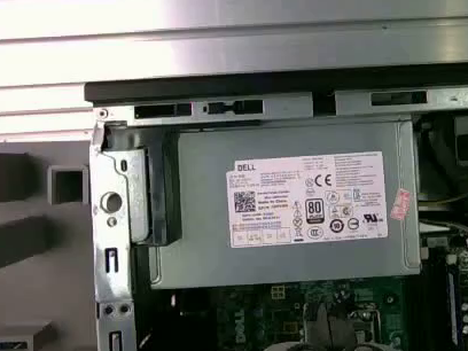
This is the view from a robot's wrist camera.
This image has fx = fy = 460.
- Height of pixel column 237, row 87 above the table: 167 millimeters
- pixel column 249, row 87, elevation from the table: 167 millimeters
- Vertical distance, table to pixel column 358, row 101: 165 millimeters
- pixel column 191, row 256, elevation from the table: 154 millimeters
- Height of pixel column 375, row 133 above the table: 156 millimeters
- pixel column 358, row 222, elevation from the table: 155 millimeters
